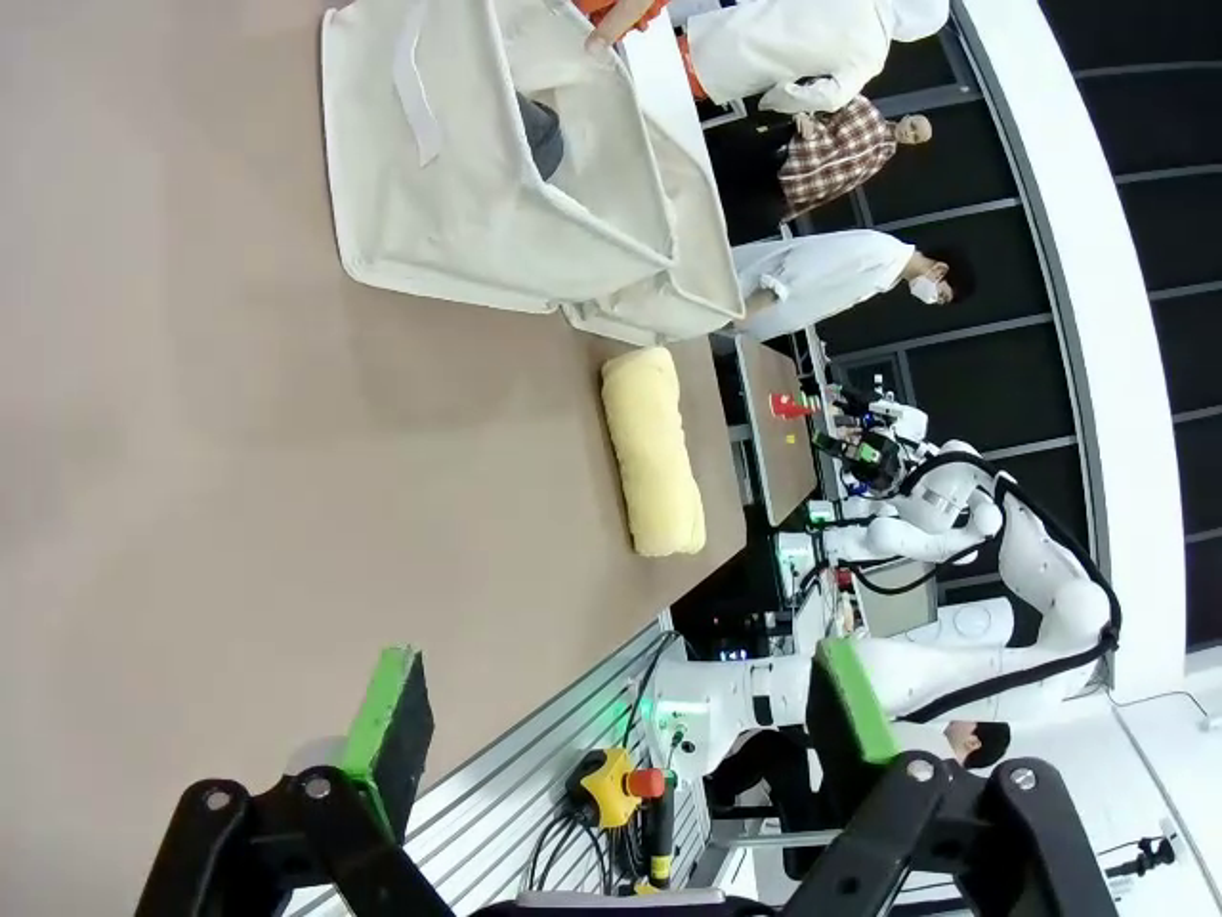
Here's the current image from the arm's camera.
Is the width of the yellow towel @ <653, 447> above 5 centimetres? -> Yes.
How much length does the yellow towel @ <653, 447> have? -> Roughly 8 inches.
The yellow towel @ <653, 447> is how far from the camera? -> Roughly 27 inches.
